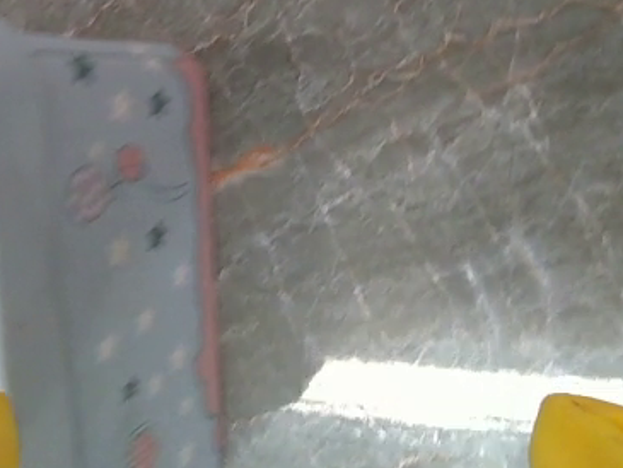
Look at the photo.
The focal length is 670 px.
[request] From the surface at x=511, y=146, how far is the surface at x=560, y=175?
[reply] 12 mm
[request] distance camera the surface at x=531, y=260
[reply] 147 mm
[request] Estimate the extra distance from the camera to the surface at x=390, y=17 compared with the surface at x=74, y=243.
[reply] 22 mm
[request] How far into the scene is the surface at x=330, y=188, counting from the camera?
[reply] 161 mm
